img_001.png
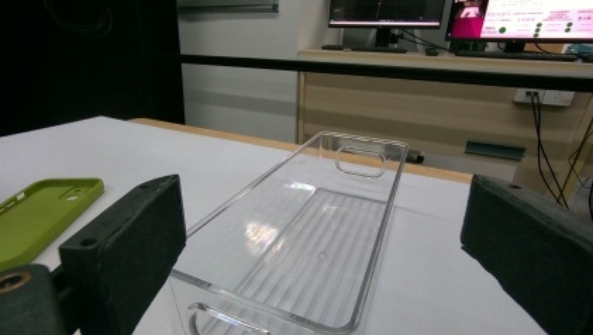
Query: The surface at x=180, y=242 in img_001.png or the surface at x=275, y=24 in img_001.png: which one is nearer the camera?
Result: surface at x=180, y=242 in img_001.png
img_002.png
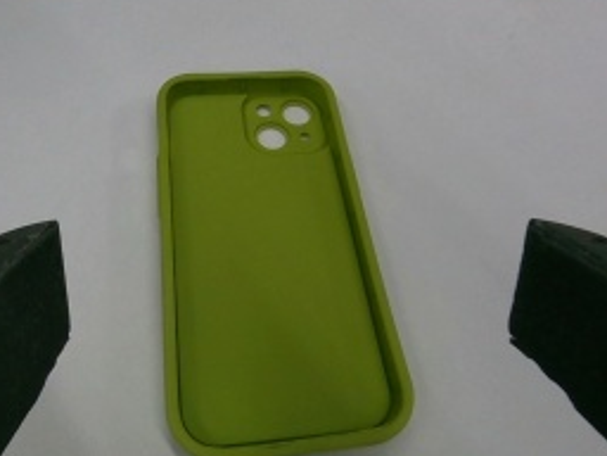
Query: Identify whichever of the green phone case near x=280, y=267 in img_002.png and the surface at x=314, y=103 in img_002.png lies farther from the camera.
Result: surface at x=314, y=103 in img_002.png
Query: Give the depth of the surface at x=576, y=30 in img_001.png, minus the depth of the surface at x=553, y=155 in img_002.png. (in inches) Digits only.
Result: 42.0
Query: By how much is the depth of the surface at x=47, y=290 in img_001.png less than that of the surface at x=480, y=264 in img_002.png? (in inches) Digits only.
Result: 6.1
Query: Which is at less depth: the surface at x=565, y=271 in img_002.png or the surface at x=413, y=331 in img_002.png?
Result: surface at x=565, y=271 in img_002.png
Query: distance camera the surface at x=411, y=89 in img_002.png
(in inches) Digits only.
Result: 9.9
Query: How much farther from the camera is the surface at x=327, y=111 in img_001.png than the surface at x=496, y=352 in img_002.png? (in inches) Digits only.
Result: 54.2
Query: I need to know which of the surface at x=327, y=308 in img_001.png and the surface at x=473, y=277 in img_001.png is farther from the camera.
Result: surface at x=473, y=277 in img_001.png
